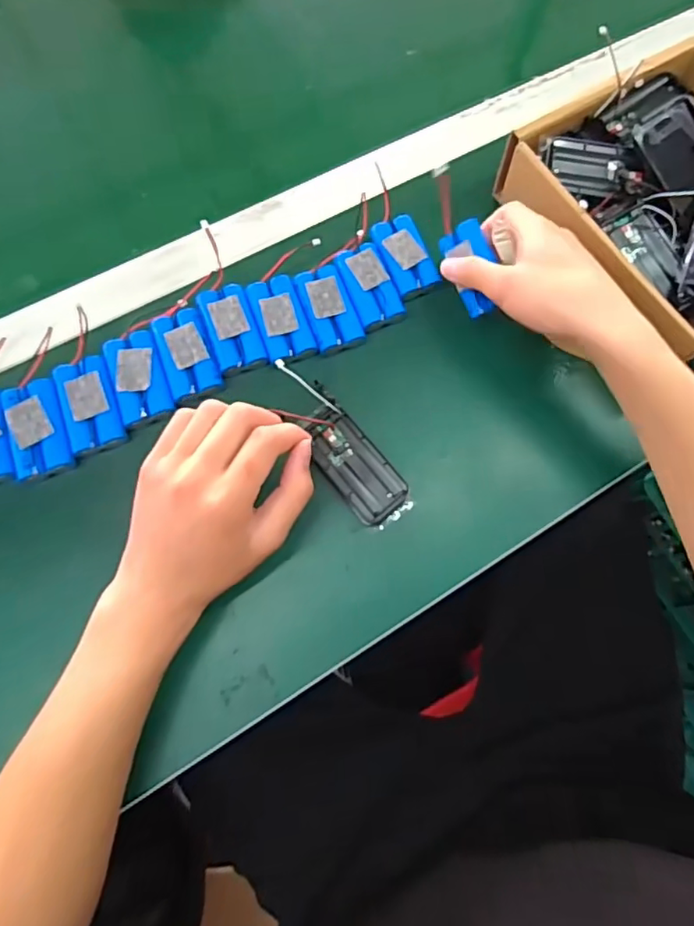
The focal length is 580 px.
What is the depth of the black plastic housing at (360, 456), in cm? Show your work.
Edge pixels: (323, 411), (402, 506)
True size ≈ 8.7 cm
Apparent size = √((402 − 323)² + (506 − 411)²) = 124 px
Depth = focal length × true size ÷ apparent size = 580 × 8.7 ÷ 124 = 40.7 cm
